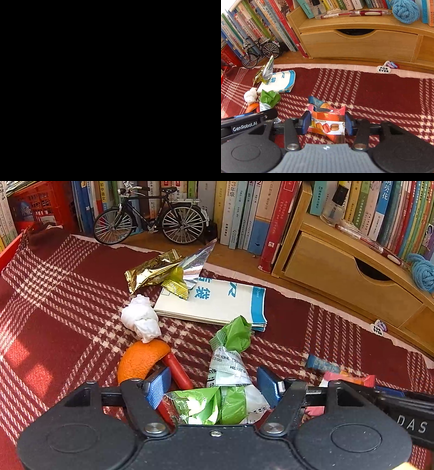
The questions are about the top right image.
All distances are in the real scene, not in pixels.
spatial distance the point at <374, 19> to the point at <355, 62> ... 4.1 inches.
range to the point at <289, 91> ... 9.5 inches.
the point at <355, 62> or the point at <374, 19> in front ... The point at <374, 19>.
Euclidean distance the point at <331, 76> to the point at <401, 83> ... 5.4 inches.
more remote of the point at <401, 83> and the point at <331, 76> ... The point at <331, 76>.
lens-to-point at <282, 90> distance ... 9.8 inches.
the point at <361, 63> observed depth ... 9.3 inches.
